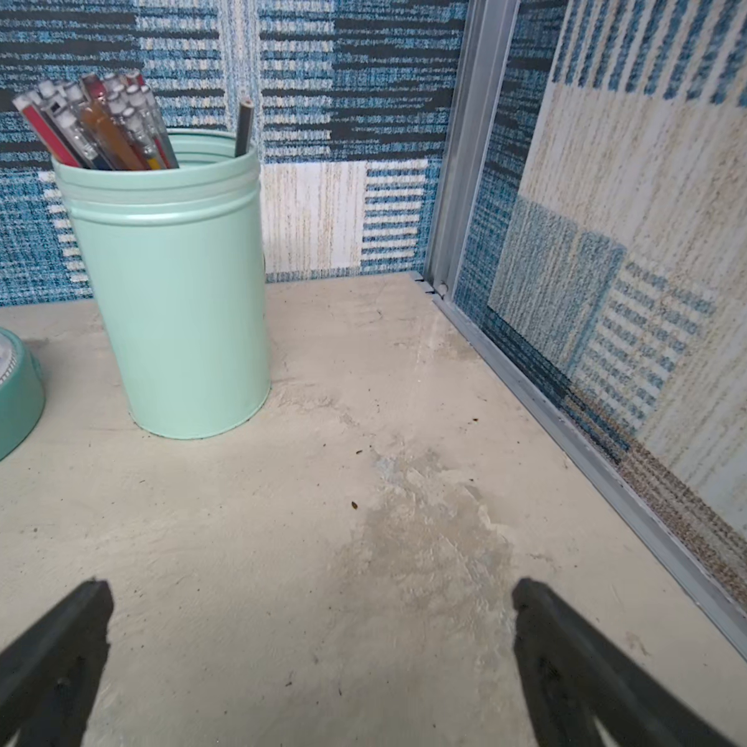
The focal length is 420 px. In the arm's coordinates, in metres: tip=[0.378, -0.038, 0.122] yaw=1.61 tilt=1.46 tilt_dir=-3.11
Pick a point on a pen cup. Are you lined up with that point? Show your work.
Pen cup: pixel (175, 291)
Where the gripper would land if lowered straight down: below the picture
Offset right in the picture ≈ -0.075 m
Offset up in the picture ≈ 0.158 m
Picture right, in the arm's axes = (cos(yaw), sin(yaw)) = (cos(1.61), sin(1.61)) = (-0.039, 0.999)
Picture up, in the arm's axes = (-sin(yaw), cos(yaw)) = (-0.999, -0.039)
Move = offset right × picture right + offset up × picture up = -0.075 × (-0.039, 0.999) + 0.158 × (-0.999, -0.039) = (-0.155, -0.081) m
New position = tip + move = (0.378, -0.038) + (-0.155, -0.081) = (0.223, -0.119) m
Length of the move = √((-0.155)² + (-0.081)²) = 0.175 m
Lined up (within 0.02 m)? 0.175 ≥ 0.02, so no
